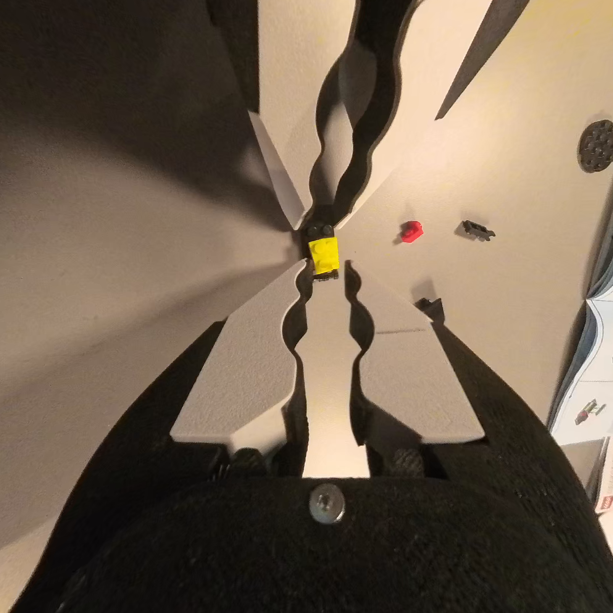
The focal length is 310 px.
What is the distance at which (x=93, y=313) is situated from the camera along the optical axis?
14.5 cm

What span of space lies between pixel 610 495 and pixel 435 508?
15.68 inches

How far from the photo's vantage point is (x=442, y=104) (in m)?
0.101

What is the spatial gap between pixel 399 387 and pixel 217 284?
0.354ft

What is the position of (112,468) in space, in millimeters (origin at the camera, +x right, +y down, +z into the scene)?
(-36, 30, 64)

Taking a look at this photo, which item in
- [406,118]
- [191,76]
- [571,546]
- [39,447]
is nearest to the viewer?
[571,546]

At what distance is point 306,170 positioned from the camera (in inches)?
4.37

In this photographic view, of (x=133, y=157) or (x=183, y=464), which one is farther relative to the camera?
(x=133, y=157)

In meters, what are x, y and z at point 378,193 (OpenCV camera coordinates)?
(0.040, -0.062, 0.160)

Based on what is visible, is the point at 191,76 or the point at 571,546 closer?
the point at 571,546

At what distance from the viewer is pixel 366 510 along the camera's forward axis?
5.1 centimetres

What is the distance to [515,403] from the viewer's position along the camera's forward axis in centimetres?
6.8

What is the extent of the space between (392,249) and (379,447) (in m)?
0.121

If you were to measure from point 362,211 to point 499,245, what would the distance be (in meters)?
0.101

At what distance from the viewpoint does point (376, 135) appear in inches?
4.20

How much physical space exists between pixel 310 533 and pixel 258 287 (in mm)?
122

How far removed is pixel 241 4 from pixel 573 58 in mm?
216

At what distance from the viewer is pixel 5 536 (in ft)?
0.535

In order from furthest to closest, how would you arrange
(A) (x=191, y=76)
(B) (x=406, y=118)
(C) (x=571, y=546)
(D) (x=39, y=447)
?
(D) (x=39, y=447)
(A) (x=191, y=76)
(B) (x=406, y=118)
(C) (x=571, y=546)

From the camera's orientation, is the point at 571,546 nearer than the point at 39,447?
Yes

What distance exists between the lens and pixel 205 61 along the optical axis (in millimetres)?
126

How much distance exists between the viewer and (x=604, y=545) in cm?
4.7

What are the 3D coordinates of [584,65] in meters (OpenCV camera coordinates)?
(0.172, -0.149, 0.168)
